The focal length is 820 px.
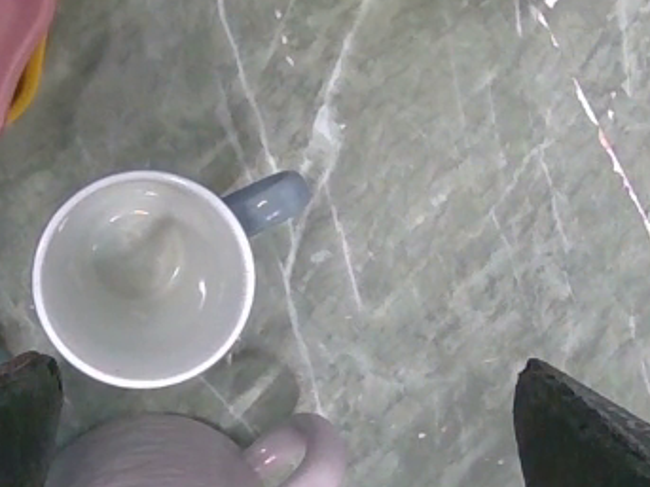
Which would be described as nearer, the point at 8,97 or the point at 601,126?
the point at 8,97

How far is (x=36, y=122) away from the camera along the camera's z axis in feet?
1.067

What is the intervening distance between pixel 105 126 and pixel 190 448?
13.3 centimetres

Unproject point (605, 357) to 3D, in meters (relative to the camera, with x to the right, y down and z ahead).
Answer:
(0.138, 0.056, 0.402)

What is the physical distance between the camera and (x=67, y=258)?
0.891ft

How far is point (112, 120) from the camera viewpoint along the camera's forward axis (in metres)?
0.333

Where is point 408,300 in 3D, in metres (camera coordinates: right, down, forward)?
(0.038, 0.026, 0.373)

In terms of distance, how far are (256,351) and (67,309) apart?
0.111 metres

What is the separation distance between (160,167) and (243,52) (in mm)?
59

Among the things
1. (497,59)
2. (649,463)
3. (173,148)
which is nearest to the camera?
(649,463)

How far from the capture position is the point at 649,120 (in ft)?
1.295

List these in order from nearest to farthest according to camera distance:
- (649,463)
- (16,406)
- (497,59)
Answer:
(649,463)
(16,406)
(497,59)

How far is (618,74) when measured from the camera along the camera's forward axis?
38.8cm

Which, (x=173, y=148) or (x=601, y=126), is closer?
(x=173, y=148)

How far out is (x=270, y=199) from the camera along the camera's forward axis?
282 mm

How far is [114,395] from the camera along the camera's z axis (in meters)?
0.344

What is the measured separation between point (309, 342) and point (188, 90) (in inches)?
4.73

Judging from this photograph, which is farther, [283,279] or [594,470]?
[283,279]

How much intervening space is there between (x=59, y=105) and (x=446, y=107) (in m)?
0.165

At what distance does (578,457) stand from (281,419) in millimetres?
264

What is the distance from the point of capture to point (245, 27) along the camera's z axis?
343 millimetres

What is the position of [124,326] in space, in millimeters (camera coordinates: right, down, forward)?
(-73, 30, 296)

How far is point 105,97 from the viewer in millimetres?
331
